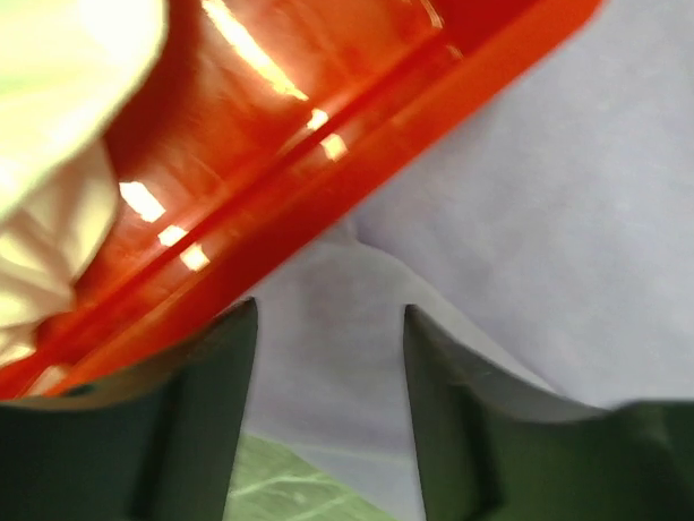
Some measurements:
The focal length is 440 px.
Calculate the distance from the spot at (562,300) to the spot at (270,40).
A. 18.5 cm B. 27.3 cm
A
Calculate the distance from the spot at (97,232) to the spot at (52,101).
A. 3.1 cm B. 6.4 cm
B
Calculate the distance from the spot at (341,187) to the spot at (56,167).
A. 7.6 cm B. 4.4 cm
A
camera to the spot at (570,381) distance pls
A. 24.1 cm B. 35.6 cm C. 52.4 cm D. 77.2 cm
A
